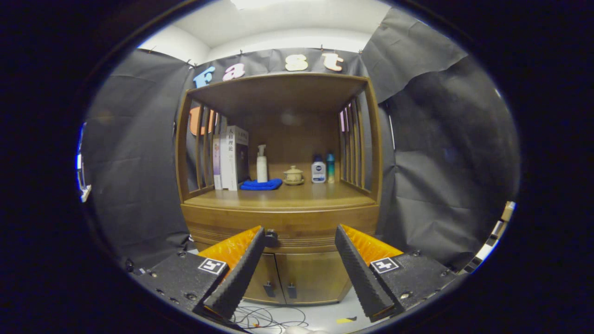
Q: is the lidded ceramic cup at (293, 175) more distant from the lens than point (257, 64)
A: no
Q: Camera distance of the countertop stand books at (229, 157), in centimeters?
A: 51.2 centimetres
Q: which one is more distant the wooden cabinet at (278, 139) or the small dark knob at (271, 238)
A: the wooden cabinet
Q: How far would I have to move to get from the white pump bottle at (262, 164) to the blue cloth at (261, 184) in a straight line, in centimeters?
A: 13.7 centimetres
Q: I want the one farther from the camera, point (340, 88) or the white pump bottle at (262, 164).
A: the white pump bottle at (262, 164)
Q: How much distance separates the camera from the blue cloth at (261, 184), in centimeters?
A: 53.7 centimetres
